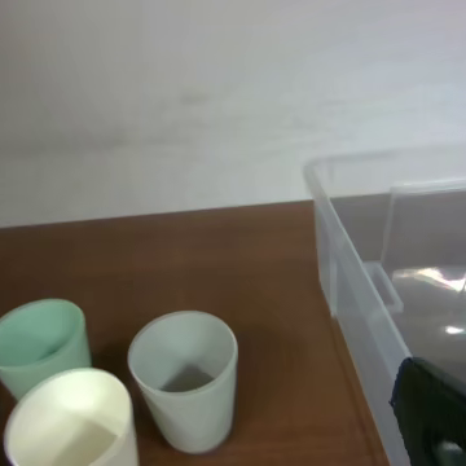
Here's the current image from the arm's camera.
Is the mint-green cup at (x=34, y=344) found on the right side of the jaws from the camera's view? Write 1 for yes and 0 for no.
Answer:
0
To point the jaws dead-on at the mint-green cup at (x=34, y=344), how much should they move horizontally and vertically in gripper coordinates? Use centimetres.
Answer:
left 14.4 / down 17.9
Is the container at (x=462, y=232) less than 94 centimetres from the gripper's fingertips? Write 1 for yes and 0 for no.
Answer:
1
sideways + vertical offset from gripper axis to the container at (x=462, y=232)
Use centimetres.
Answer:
right 28.1 / down 12.0
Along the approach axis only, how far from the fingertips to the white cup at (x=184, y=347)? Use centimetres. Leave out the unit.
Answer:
19.3
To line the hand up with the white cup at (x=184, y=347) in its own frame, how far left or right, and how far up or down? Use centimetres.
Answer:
left 1.0 / down 15.9
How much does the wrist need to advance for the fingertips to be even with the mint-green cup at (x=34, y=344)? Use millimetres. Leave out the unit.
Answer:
219
